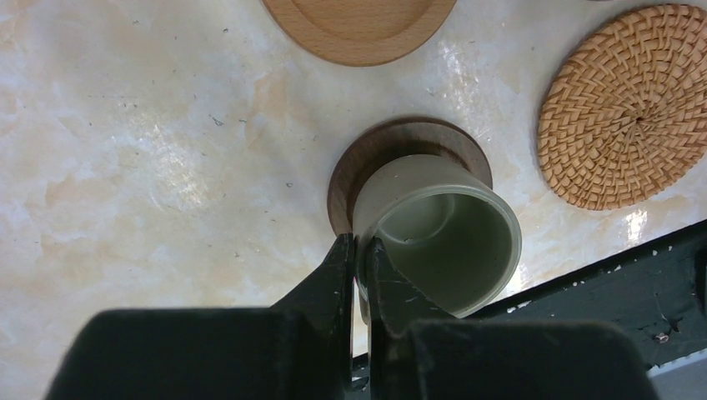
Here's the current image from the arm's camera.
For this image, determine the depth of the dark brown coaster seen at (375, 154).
Maybe 18.0 centimetres.
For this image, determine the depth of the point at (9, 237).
Maybe 18.2 centimetres.
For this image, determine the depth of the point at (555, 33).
Maybe 17.1 centimetres.
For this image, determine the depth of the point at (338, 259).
Maybe 11.4 centimetres.
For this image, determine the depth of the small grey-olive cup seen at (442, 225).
Maybe 18.9 centimetres.
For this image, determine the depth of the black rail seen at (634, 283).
Maybe 24.5 centimetres.
